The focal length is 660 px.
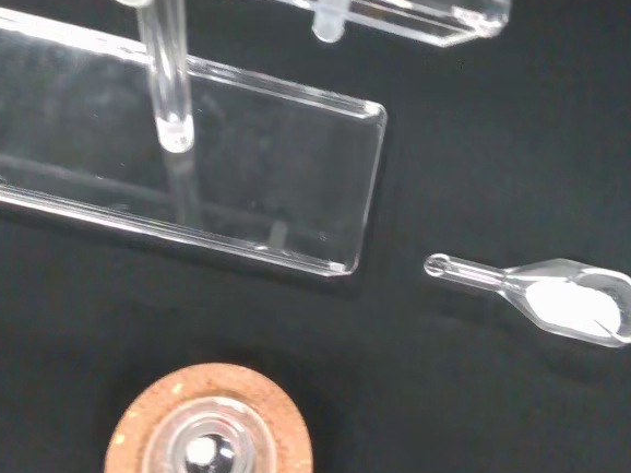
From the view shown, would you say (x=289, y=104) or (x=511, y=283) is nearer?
(x=511, y=283)

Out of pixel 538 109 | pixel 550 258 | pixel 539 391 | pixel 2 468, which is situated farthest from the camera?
pixel 538 109

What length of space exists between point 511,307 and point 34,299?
22.1 cm

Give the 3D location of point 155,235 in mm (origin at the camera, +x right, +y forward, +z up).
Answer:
(-75, 314, 1)

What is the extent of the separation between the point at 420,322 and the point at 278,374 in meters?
0.072

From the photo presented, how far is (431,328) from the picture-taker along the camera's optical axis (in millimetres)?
316

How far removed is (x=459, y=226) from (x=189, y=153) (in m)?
0.140

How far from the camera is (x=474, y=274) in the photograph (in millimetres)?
327

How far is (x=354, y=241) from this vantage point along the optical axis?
1.067ft

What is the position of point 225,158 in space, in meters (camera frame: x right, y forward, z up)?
(-0.045, 0.331, 0.039)

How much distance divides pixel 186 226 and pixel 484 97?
0.578 ft

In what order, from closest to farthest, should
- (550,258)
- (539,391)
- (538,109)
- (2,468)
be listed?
(2,468) < (539,391) < (550,258) < (538,109)

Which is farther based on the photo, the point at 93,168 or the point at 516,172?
the point at 516,172

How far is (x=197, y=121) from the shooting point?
336 mm

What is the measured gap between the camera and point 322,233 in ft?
1.065

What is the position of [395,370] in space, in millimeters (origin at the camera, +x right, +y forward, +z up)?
(37, 307, -62)

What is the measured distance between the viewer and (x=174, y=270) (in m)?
0.309

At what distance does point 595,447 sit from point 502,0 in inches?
8.89

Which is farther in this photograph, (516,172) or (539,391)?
(516,172)

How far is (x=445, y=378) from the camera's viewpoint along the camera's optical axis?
1.013 feet

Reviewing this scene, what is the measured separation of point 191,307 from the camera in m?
0.304

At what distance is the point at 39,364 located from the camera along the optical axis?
0.945 feet

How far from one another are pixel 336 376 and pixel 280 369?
1.02 inches
